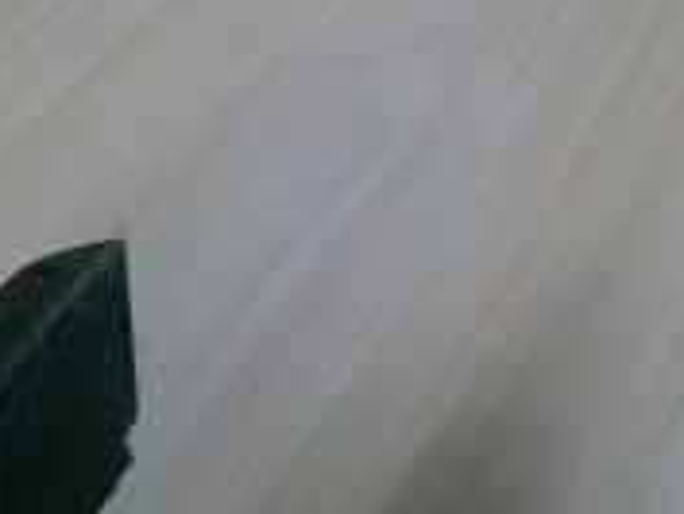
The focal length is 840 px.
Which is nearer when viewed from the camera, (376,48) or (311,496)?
(311,496)

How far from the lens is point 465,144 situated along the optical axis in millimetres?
166

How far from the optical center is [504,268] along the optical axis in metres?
0.155

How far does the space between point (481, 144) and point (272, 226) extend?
4.4cm

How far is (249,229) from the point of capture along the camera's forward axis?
159 mm

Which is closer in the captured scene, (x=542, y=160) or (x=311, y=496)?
(x=311, y=496)

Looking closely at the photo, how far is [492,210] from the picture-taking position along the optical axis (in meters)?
0.160

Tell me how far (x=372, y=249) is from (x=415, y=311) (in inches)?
0.57

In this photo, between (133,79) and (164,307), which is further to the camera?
(133,79)

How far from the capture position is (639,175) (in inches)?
6.39

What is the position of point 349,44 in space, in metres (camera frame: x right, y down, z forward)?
(0.002, -0.045, 0.176)

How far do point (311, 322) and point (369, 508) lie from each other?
0.034 meters

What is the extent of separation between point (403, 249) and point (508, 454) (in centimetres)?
4.1

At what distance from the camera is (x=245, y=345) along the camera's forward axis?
150 millimetres

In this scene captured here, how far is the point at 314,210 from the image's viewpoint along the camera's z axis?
16.1cm

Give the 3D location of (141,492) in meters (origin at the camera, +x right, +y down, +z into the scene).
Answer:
(-0.033, 0.039, 0.140)

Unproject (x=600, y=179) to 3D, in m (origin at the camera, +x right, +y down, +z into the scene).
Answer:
(0.051, -0.015, 0.162)

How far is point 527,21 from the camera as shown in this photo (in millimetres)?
178

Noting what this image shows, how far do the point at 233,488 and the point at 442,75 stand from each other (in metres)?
0.091

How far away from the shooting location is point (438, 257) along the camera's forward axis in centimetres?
15.6
